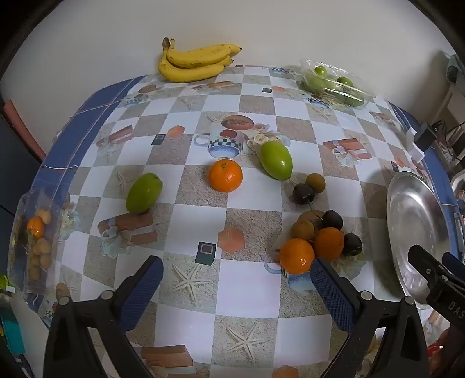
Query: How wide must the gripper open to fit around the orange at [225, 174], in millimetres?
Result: 39
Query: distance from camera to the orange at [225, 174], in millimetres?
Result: 194
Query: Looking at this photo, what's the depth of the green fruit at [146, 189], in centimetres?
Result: 18.9
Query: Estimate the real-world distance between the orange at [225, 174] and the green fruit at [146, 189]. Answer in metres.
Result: 0.095
